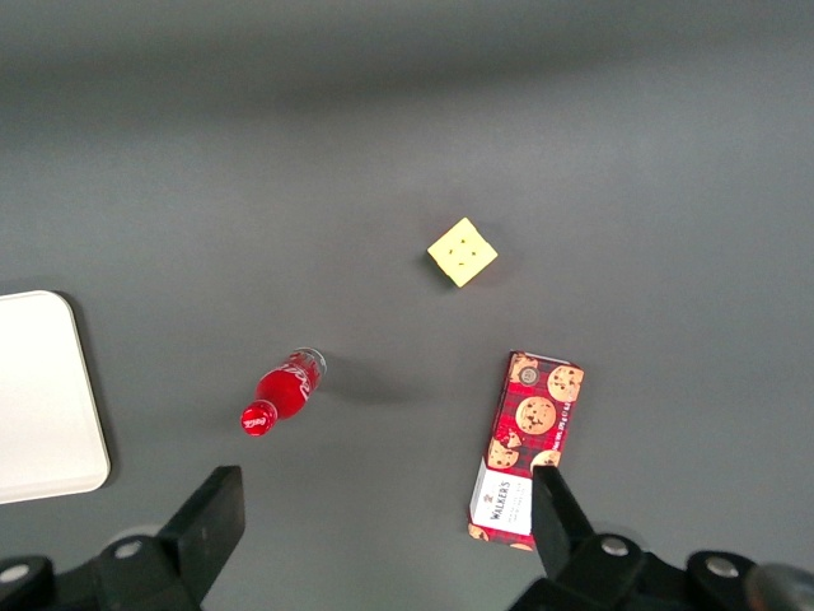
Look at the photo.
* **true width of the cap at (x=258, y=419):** 3 cm
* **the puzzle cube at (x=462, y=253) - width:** 6 cm
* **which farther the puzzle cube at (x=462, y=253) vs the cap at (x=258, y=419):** the puzzle cube
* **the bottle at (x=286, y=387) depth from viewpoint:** 50 cm
